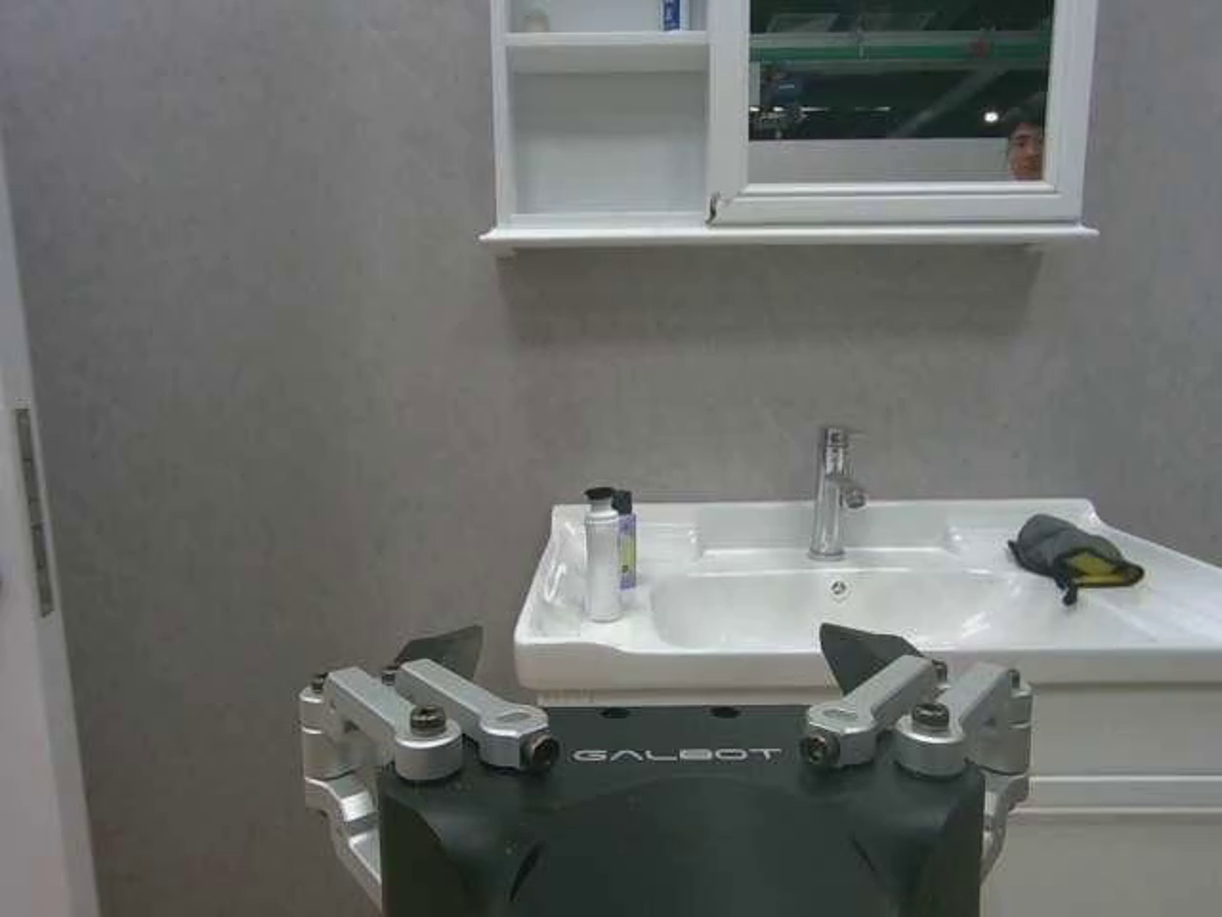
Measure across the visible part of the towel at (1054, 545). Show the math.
Physical size ≈ 13.5 cm
Opposite edges: (1027, 522), (1106, 588)
Apparent size = √((1106 − 1027)² + (588 − 522)²) = 103 px
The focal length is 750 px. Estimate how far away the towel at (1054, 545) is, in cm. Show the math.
Depth = focal length × physical size / apparent size = 750 × 13.5 / 103 = 98.3 cm
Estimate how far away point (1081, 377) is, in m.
1.11
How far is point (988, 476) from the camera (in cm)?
113.6
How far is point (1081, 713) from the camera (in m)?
0.70
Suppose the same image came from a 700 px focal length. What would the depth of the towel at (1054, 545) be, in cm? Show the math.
Depth = focal length × physical size / apparent size = 700 × 13.5 / 103 = 91.7 cm
